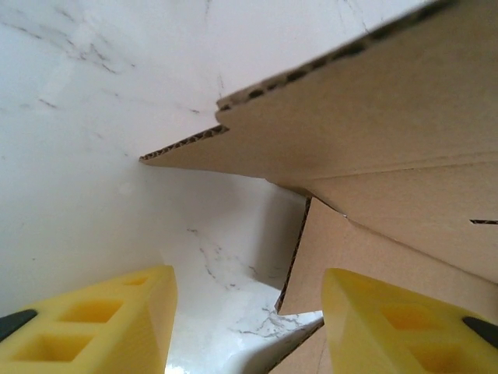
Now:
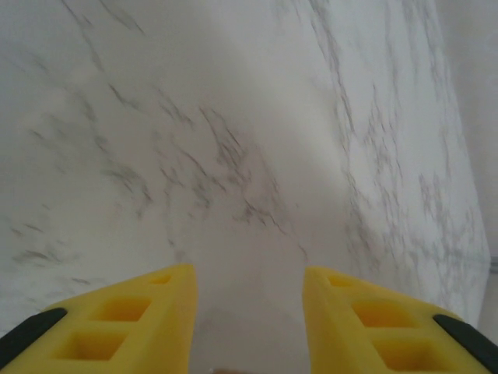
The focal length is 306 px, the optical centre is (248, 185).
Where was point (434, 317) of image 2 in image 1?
on the gripper
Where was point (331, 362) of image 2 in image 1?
on the gripper
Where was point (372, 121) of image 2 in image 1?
out of view
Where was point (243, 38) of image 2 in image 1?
out of view
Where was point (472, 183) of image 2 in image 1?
out of view
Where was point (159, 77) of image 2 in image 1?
out of view
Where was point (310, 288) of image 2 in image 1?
on the gripper
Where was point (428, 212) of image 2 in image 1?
out of view
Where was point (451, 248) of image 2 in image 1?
out of view
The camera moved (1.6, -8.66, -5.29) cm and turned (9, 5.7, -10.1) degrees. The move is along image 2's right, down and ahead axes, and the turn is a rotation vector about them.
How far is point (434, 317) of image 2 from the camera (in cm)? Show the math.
In image 1: it moves with the camera, so can't triangulate
Estimated depth ≈ 6.3 cm
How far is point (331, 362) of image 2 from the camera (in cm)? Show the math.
In image 1: it moves with the camera, so can't triangulate
Estimated depth ≈ 6.6 cm
